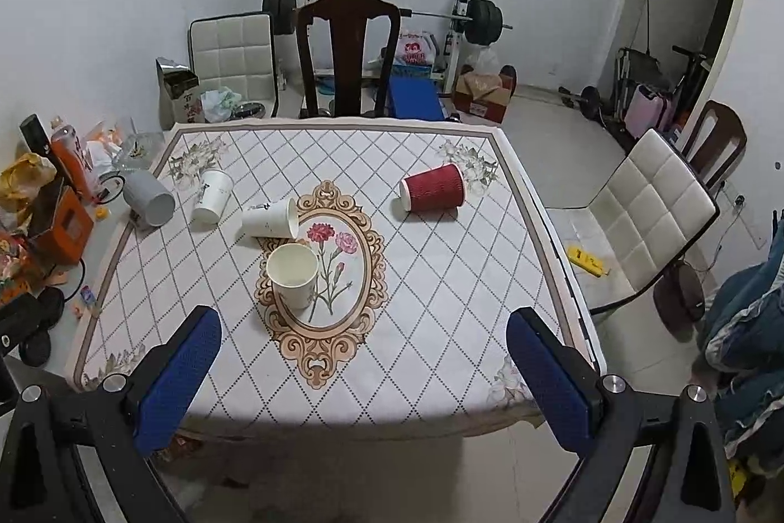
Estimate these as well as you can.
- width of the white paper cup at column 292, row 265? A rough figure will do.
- Approximately 70 mm
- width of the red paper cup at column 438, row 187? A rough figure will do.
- Approximately 75 mm
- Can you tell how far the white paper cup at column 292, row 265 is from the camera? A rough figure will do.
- Approximately 489 mm
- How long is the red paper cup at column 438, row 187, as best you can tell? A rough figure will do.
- Approximately 125 mm
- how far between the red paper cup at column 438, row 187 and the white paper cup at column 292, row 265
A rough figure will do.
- Approximately 309 mm
